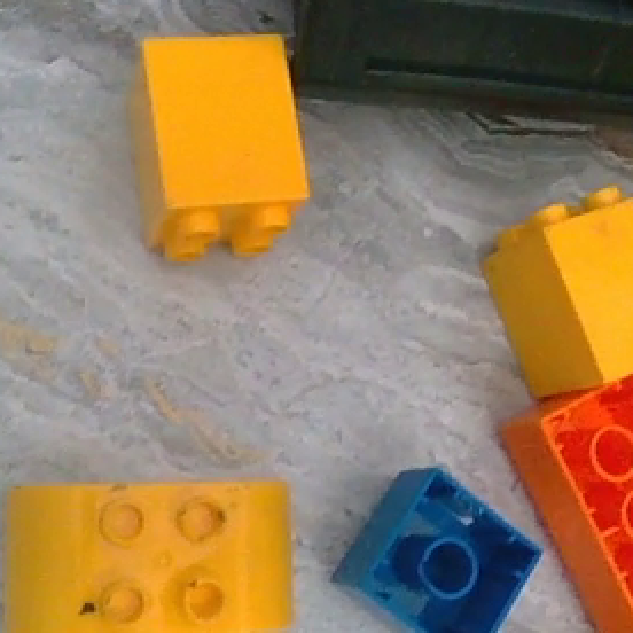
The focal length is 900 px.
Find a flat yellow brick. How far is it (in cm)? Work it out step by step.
Pixel: (145, 563)
Endpoints: (6, 567), (292, 558)
Size in the image = sqrt((292 - 6)^2 + (567 - 558)^2) = 286 px
Physical size ≈ 6.1 cm
Distance from the camera = focal length * physical size / size in the image = 900 * 6.1 / 286 = 19.2 cm
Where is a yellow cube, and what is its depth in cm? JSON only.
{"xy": [221, 145], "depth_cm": 19.0}
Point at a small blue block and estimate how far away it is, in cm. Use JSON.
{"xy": [439, 567], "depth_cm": 20.1}
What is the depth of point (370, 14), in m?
0.194
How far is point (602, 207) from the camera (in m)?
0.214
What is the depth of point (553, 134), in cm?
24.9
